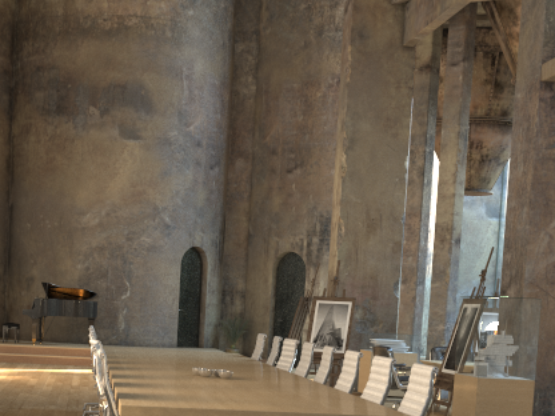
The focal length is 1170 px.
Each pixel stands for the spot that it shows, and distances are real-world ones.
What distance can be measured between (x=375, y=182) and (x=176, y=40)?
8.10m

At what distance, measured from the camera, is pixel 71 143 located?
25827 mm

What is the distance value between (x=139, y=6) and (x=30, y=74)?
9.51ft

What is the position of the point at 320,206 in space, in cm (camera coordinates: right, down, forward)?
(95, -2, 2664)

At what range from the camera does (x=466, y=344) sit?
50.2 metres

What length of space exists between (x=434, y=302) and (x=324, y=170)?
801 cm

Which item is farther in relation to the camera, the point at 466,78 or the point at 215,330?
the point at 215,330

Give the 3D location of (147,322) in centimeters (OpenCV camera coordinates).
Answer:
(-285, 248, 2565)

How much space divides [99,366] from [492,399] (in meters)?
5.63

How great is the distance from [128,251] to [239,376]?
16.7 m

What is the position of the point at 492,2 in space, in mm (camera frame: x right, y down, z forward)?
(3088, -2906, 18071)

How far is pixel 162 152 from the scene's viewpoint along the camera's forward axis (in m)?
26.0

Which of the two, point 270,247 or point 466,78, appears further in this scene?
point 270,247

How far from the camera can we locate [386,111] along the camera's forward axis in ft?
65.7

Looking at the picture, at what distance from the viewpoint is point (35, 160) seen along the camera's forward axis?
86.1ft

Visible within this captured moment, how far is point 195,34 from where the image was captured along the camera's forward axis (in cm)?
2666

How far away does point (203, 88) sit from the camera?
2679cm

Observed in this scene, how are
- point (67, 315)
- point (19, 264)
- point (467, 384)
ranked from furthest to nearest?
point (19, 264) > point (67, 315) > point (467, 384)

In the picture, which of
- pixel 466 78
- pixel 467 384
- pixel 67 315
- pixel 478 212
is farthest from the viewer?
pixel 478 212

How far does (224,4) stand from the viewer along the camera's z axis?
1083 inches

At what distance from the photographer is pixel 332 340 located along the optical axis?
1790cm

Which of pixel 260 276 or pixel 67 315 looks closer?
pixel 67 315

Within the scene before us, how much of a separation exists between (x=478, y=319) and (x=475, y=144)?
30.2 m
